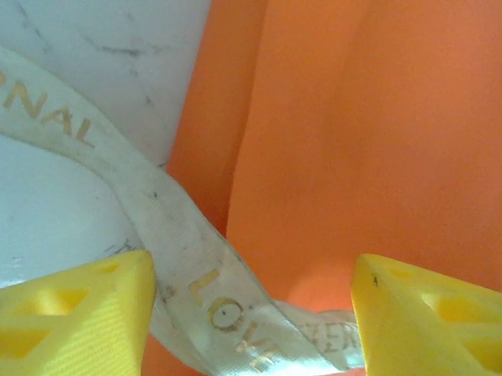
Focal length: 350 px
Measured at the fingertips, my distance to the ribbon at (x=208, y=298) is 1.4 cm.
